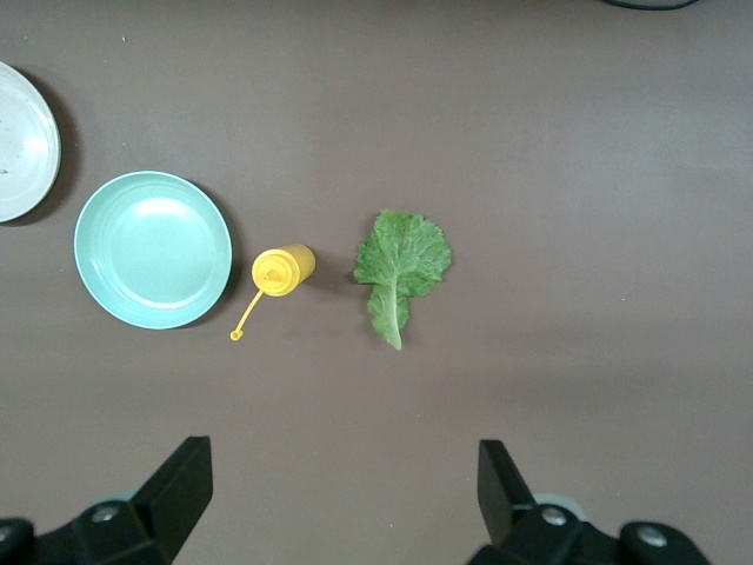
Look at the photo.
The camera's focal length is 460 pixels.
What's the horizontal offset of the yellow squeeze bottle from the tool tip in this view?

7.9cm to the left.

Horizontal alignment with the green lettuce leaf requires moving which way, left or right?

Right.

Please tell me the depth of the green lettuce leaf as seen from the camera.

57.6cm.

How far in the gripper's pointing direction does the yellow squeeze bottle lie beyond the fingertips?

28.9cm.

